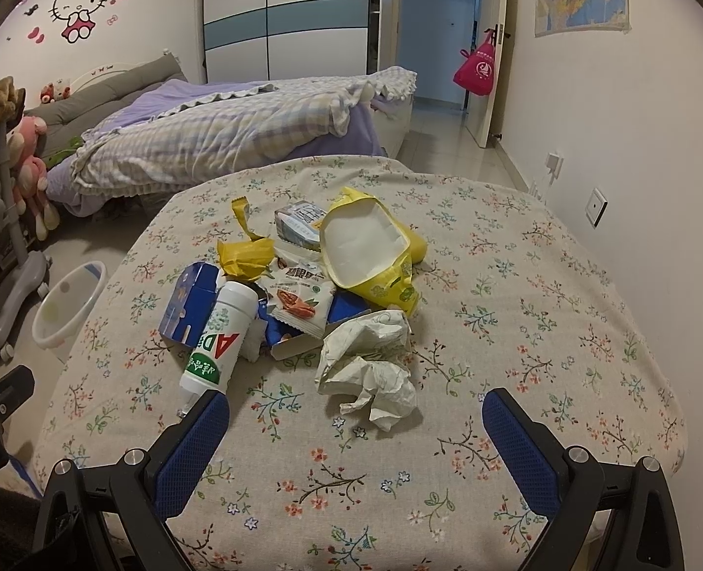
[request] What's the z-distance of the point at 424,309 from the camera? Report lengths in inches.
[reply] 11.7
[request] So how far away from us is the point at 518,166 in this picture? Report lengths in inches.
[reply] 55.8
[request] Give the depth of the point at 169,95 relative to the camera. Report lengths in inches.
[reply] 45.0
[request] Could you estimate how far the point at 379,152 is from the camera? Report lengths in inches.
[reply] 23.9
[request] Depth reading at the point at 333,536? Report lengths in inches.
[reply] 5.6
[request] So how far is the point at 379,152 from the point at 333,536? Report lengths in inches.
[reply] 25.5
